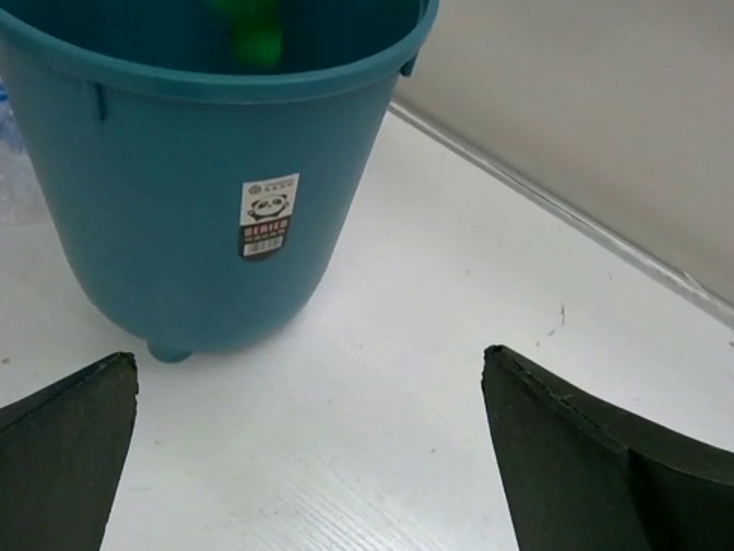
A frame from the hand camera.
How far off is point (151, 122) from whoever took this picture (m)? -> 0.25 metres
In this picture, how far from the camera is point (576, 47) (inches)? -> 24 inches
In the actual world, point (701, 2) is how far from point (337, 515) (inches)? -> 20 inches
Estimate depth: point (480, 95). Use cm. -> 70 centimetres
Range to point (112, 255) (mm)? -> 344 millimetres
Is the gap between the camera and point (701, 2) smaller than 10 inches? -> No
